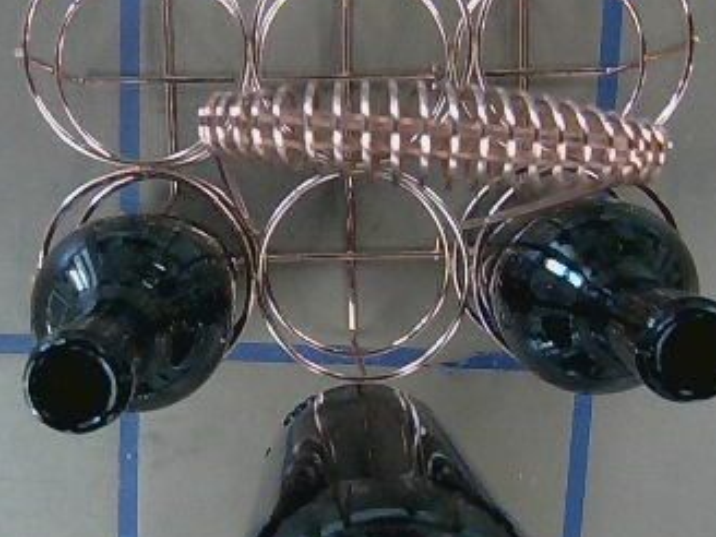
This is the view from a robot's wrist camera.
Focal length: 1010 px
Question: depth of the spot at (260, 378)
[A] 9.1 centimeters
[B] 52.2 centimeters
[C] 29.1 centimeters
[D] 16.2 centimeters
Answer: B

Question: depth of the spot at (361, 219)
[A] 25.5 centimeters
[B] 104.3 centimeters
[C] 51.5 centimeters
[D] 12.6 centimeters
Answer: C

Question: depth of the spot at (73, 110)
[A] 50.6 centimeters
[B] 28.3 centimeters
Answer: A

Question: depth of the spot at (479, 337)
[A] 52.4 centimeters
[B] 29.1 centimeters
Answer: A

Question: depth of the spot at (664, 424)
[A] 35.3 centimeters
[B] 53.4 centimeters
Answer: B

